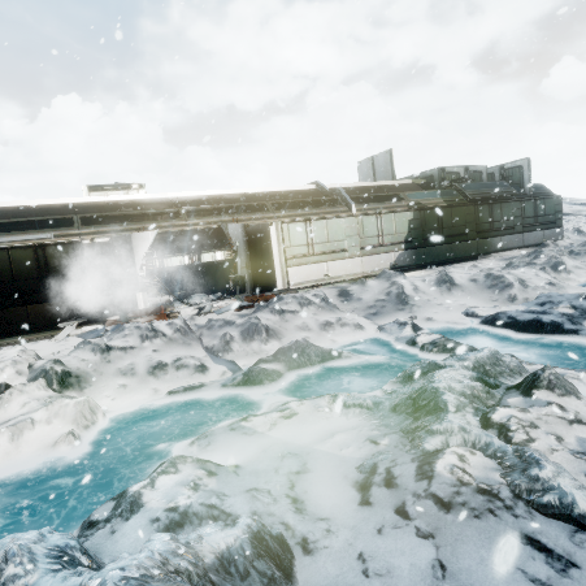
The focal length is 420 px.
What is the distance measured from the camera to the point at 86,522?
4.36m

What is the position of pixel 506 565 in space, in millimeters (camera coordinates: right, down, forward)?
(1660, 2130, 3251)

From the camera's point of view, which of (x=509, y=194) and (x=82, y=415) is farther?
(x=509, y=194)

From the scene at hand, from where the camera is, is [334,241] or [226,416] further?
[334,241]

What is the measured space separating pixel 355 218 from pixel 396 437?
1355cm

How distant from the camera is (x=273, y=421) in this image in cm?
656

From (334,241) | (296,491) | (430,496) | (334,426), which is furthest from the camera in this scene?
(334,241)

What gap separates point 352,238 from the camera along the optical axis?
18.0 metres

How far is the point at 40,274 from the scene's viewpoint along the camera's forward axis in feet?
42.0

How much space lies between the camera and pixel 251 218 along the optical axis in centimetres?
1633

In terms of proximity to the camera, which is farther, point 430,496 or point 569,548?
point 430,496

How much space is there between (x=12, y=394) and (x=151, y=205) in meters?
10.3

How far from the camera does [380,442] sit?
5.44 m

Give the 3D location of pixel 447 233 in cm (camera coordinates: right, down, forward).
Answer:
(752, -291, 2044)

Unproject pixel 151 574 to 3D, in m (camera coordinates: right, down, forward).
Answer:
(-0.92, 1.83, 2.66)

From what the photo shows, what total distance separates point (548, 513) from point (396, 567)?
1458 mm

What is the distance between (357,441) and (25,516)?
14.7 feet

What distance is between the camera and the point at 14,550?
3.01 meters

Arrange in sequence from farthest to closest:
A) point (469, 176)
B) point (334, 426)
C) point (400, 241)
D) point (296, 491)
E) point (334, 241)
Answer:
point (469, 176) > point (400, 241) > point (334, 241) > point (334, 426) > point (296, 491)

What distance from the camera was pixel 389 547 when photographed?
3.56m

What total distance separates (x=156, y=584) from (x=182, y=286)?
69.8 ft

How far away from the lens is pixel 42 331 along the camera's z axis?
12485 mm

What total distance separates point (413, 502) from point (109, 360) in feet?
25.2
